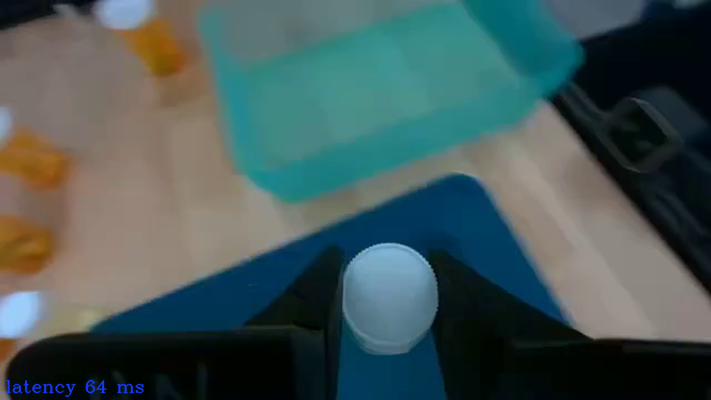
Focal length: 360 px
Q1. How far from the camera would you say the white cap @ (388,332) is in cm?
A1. 8.2 cm.

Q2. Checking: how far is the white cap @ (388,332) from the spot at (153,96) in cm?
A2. 38.0 cm.

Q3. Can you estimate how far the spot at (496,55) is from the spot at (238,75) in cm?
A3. 24.7 cm.

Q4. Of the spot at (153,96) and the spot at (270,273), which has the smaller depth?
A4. The spot at (270,273).

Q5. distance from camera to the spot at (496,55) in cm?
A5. 34.0 cm.

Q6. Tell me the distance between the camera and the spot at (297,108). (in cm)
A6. 33.7 cm.

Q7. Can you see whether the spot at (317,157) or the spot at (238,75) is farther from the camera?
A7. The spot at (238,75).

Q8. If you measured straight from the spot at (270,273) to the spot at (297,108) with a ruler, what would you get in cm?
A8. 18.2 cm.

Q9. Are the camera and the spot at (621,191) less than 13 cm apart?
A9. No.

